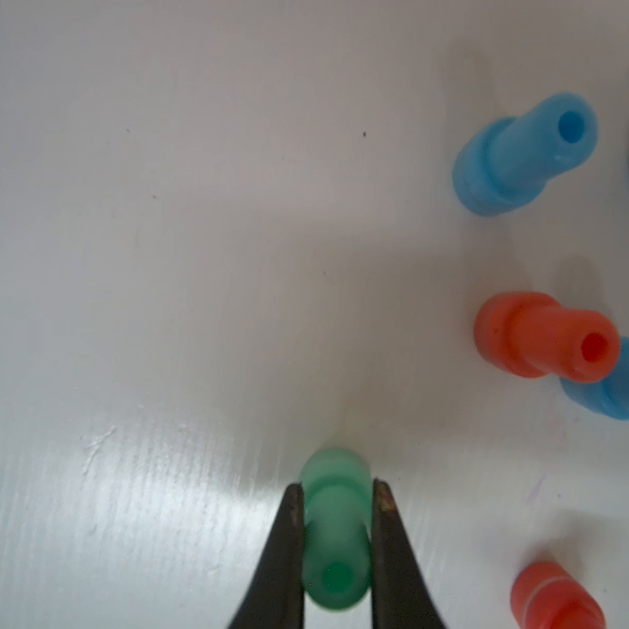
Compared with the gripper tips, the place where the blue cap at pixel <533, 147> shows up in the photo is higher.
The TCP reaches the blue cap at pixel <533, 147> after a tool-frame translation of 5 centimetres to the right, 8 centimetres up and 4 centimetres forward.
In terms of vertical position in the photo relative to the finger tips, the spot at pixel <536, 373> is further up.
